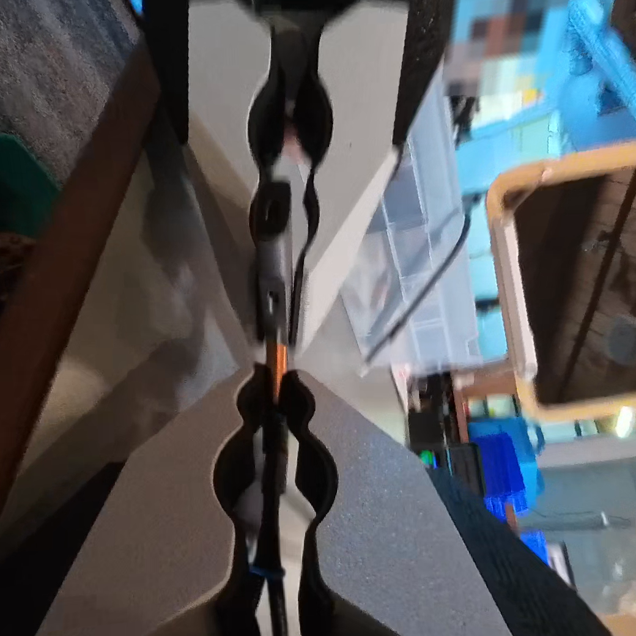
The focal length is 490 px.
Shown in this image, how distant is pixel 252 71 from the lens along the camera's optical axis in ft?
0.52

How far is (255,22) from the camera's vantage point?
0.16 meters

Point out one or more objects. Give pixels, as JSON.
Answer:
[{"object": "clear plastic bin", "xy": [409, 236]}]

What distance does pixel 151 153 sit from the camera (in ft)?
0.58

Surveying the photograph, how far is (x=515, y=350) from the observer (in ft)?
2.16

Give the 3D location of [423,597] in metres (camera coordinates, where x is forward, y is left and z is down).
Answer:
(0.065, -0.015, 0.040)

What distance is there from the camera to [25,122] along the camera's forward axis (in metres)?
1.09

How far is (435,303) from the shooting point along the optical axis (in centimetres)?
42.0

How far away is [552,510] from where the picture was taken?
3.78 metres

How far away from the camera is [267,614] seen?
170mm

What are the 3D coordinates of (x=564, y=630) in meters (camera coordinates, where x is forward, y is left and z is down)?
(0.062, -0.033, 0.042)

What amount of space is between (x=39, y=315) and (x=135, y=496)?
0.216 feet

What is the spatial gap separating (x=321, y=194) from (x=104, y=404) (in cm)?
8.4
